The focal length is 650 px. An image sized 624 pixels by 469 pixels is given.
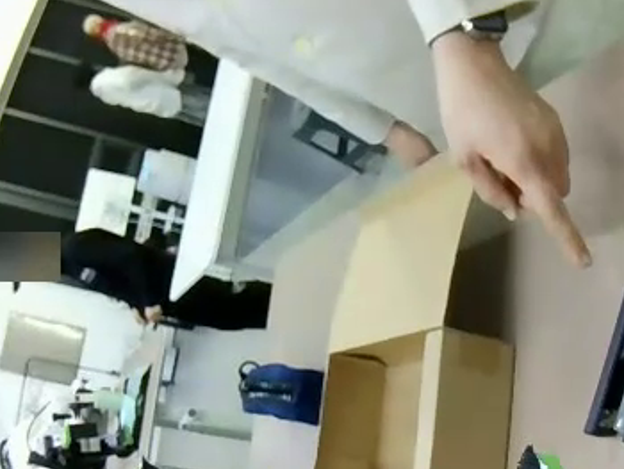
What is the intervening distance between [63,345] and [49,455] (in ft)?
17.439

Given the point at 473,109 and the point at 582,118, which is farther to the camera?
the point at 582,118

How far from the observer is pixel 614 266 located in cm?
49.8

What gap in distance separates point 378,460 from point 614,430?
0.374 metres

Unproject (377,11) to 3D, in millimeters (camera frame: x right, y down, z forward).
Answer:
(73, -256, 713)

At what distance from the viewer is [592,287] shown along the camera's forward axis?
0.514 meters

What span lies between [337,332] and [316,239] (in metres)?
0.397

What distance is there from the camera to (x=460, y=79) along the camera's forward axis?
18.55 inches

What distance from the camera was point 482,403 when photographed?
56.1cm

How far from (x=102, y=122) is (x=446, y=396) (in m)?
6.477

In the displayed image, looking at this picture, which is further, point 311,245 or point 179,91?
point 179,91

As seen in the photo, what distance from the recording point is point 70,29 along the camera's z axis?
258.35 inches

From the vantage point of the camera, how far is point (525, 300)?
59.5 cm

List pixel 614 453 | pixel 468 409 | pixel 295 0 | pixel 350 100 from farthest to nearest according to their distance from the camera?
pixel 350 100 → pixel 295 0 → pixel 468 409 → pixel 614 453

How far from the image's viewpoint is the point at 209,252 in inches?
76.86

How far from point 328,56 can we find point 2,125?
20.540 feet

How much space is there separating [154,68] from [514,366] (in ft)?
18.508

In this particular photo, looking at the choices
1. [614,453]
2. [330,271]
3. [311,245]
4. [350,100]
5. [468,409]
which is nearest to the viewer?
[614,453]

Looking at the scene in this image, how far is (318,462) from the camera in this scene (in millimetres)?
718

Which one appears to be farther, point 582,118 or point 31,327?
point 31,327

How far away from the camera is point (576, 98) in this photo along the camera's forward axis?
59.4cm

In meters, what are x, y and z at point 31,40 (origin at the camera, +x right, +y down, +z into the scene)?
(-3.037, -2.140, 6.385)

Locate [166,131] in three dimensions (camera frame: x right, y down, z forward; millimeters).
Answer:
(-1538, -1105, 6713)
